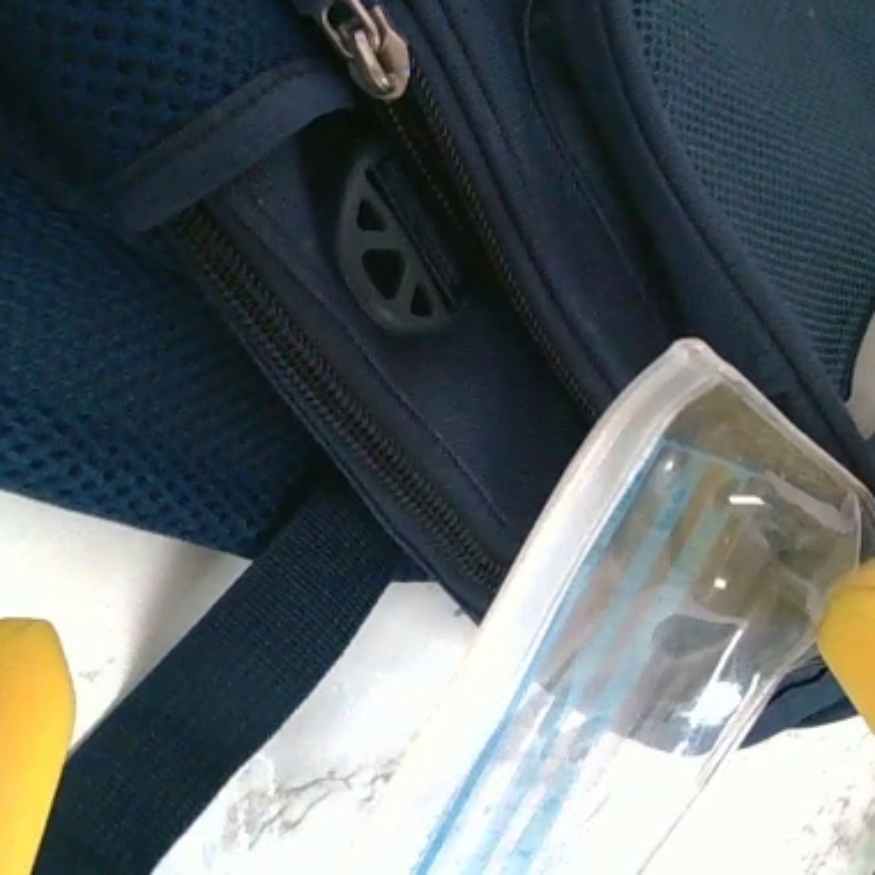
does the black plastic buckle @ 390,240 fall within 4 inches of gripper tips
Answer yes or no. yes
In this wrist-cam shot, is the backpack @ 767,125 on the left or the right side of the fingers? right
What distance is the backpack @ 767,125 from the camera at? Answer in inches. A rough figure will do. about 7 inches
